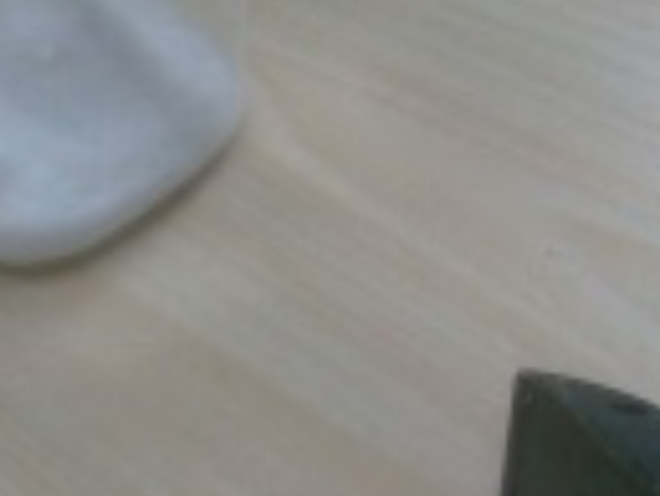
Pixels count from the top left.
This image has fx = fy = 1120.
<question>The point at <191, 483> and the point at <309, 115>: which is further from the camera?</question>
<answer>point at <309, 115></answer>
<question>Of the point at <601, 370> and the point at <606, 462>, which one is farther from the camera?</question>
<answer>point at <601, 370></answer>
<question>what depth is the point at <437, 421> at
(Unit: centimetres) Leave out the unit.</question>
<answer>18.9</answer>
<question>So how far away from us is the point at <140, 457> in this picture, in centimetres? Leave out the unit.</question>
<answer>17.8</answer>
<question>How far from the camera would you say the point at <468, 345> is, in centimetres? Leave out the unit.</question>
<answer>20.2</answer>
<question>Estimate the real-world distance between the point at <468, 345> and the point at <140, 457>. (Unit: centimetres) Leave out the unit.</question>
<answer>6.1</answer>
